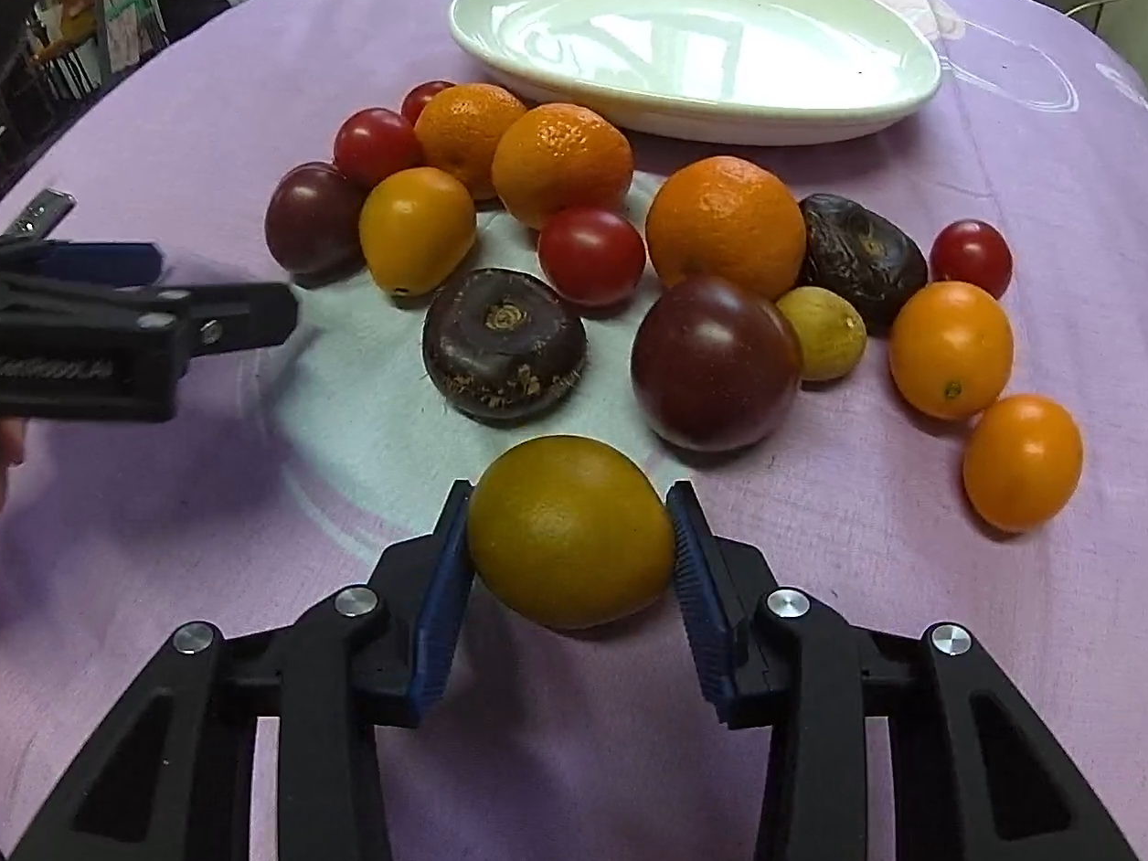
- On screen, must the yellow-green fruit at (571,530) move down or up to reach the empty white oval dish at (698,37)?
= up
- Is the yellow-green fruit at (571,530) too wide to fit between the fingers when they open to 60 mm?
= no
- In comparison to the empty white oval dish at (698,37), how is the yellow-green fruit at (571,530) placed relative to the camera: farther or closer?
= closer
